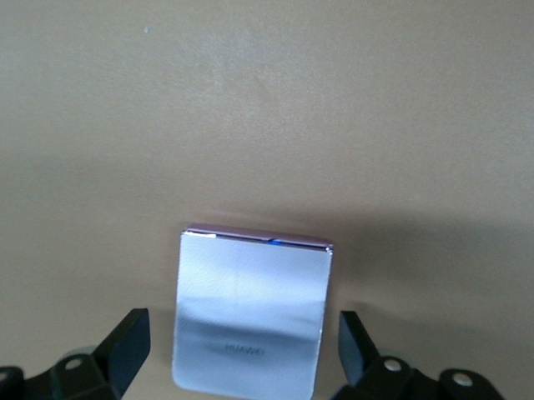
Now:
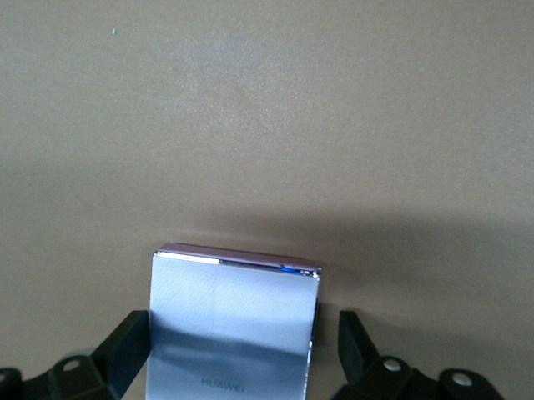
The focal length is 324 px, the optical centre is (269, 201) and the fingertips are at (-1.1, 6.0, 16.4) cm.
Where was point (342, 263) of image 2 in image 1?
[349, 256]
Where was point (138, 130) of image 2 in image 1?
[166, 120]
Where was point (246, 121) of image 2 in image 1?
[266, 113]
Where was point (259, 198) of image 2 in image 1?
[277, 183]
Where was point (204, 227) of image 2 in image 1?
[226, 209]
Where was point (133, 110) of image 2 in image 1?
[163, 102]
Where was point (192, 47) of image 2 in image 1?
[217, 45]
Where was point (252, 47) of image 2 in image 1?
[272, 45]
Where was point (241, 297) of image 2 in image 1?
[261, 272]
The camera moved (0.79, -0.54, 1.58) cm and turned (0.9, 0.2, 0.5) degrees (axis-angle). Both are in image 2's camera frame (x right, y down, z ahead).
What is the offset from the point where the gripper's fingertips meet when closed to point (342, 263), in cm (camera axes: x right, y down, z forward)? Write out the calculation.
Same point in image 1: (349, 256)
Lens distortion: small
Without the rotation = (349, 256) rotated by (-0.9, -0.2, -0.5) degrees = (349, 261)
Shift in x = 349 - 342 = 7 px, too small to triangulate
Depth by eye ≈ 14.8 cm
Right of the camera = (x - centre x) * depth / focal length = (342 - 269) * 14.8 / 324 = 3.3 cm
Down from the camera = (y - centre y) * depth / focal length = (263 - 201) * 14.8 / 324 = 2.8 cm
From the fingertips = (right, down, depth) - fingertips = (3.3, 2.8, 14.8) - (-1.1, 6.0, 16.4) = (4.4, -3.2, -1.6) cm
Between the fingers? no
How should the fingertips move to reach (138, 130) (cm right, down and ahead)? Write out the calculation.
Same point in image 1: (166, 120)
Lens distortion: small
Without the rotation = (166, 120) rotated by (-0.9, -0.2, -0.5) degrees = (164, 126)
Shift in x = 164 - 138 = 26 px
Pixels from centre = 164 - 269 = -105 px
Depth = (focal length * move right - pixels from centre * move ahead) / shift = (324 * 0.79 - (-105) * 1.58) / 26 = (255.96 - (-165.9)) / 26 = 421.86 / 26 = 16.2 cm
Right of the camera = (x - centre x) * depth / focal length = (138 - 269) * 16.2 / 324 = -6.5 cm
Down from the camera = (y - centre y) * depth / focal length = (130 - 201) * 16.2 / 324 = -3.6 cm
From the fingertips = (right, down, depth) - fingertips = (-6.5, -3.6, 16.2) - (-1.1, 6.0, 16.4) = (-5.4, -9.6, -0.2) cm
Between the fingers? no
